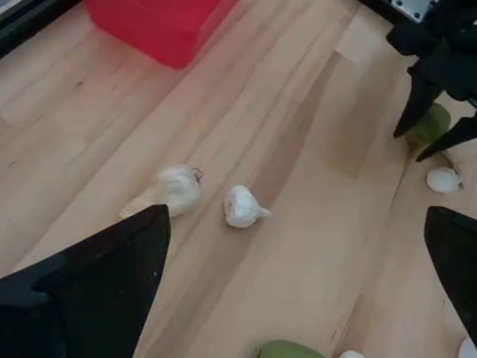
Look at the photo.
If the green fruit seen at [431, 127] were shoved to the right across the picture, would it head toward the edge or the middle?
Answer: the edge
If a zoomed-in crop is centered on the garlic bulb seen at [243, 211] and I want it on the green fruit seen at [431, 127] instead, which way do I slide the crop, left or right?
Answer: right
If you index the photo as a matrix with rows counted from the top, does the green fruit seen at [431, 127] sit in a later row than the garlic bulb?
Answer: no
